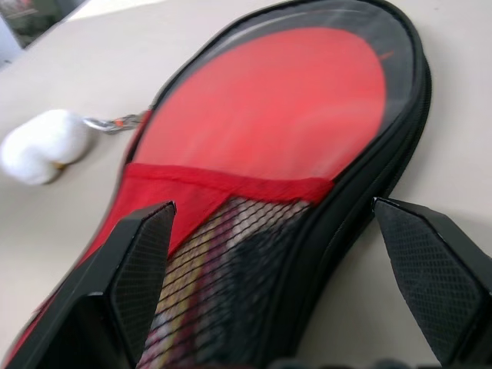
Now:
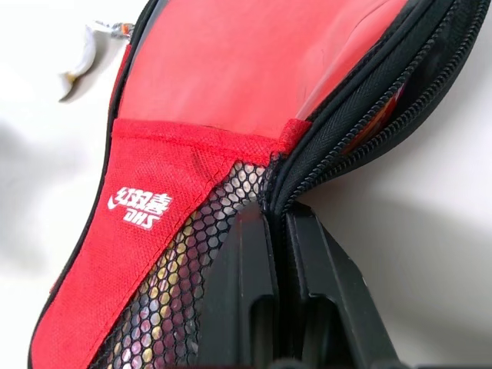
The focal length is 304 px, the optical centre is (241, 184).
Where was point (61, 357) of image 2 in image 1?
out of view
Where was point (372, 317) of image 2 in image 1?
on the gripper
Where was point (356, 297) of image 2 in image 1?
on the gripper
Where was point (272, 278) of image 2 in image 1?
on the gripper
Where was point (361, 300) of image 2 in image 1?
on the gripper
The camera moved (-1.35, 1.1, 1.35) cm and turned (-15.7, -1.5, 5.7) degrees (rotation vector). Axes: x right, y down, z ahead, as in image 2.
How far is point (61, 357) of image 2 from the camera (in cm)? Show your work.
Same point in image 1: out of view, so can't triangulate
Depth by eye ≈ 10.7 cm
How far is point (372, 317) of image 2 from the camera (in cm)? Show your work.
Same point in image 1: it moves with the camera, so can't triangulate
Depth by eye ≈ 5.8 cm
